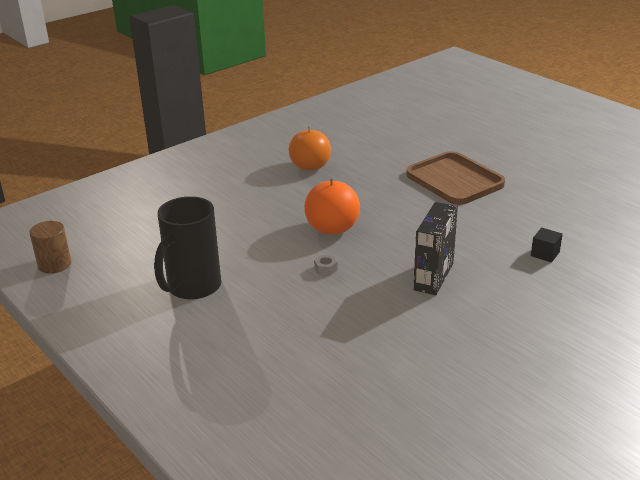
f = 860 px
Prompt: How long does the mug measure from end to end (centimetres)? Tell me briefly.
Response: Around 12 centimeters, longest side.

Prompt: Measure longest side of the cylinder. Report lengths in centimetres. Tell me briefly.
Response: Estimated 7 centimeters.

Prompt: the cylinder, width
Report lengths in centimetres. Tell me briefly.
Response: 4 centimeters or so.

